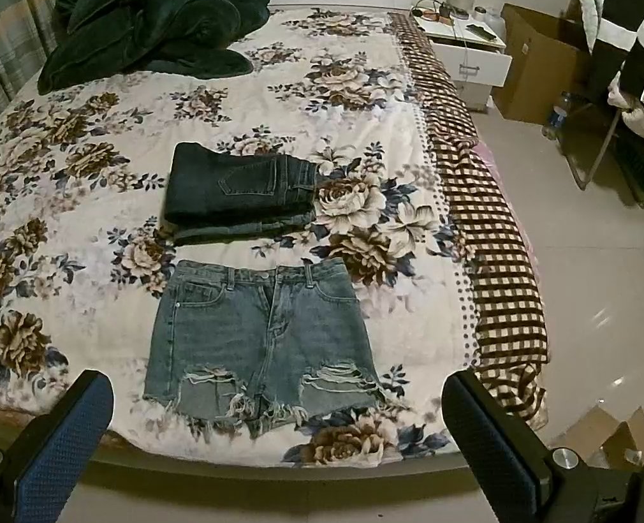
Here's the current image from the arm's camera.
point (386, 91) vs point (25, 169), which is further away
Point (386, 91).
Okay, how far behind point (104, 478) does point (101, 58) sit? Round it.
Around 0.25m.
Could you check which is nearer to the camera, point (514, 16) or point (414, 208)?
Point (414, 208).
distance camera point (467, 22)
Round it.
Around 1.71m.
